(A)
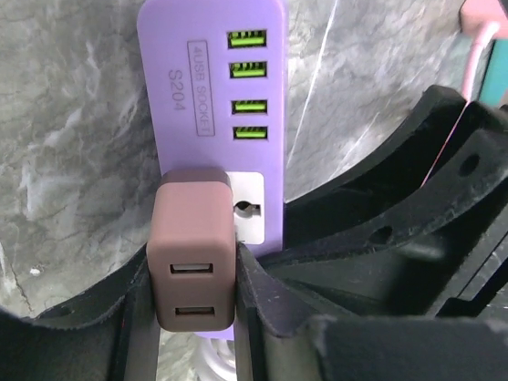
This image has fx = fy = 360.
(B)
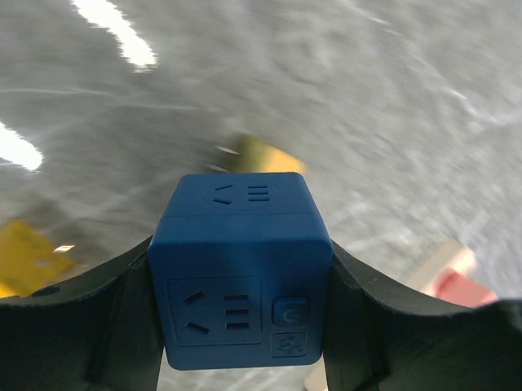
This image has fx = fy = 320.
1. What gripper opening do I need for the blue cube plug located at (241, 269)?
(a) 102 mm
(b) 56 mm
b
